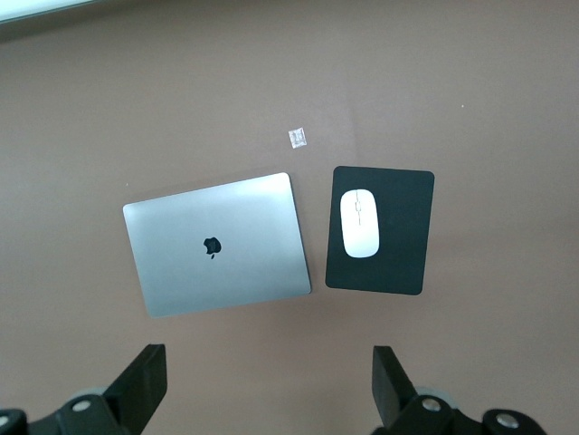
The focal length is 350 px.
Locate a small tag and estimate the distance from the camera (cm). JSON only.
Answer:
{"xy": [296, 138], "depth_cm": 57.8}

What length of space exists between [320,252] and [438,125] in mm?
277

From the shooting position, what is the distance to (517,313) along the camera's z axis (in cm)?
57.1

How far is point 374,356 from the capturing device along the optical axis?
5.76 inches

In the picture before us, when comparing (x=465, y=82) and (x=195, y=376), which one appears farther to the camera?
(x=195, y=376)

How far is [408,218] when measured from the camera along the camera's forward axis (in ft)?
1.88

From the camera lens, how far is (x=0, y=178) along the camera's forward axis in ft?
2.11

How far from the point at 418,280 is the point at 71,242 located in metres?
0.62

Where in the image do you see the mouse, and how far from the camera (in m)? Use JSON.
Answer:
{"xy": [359, 223], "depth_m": 0.573}

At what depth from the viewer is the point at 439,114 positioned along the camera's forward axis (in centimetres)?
55.0

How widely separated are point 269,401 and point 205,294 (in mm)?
230

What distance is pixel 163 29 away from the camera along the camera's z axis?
22.87 inches

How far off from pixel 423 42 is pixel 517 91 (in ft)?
0.54

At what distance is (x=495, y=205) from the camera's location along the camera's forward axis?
1.824 ft

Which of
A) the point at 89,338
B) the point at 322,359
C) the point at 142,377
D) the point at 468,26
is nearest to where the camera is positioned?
the point at 142,377

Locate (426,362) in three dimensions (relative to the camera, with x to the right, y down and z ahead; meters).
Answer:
(0.230, 0.242, 0.597)

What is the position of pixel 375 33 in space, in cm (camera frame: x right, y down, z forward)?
(13.1, -29.3, 54.6)

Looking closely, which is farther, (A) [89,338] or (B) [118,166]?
(A) [89,338]

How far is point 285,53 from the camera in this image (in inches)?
22.21
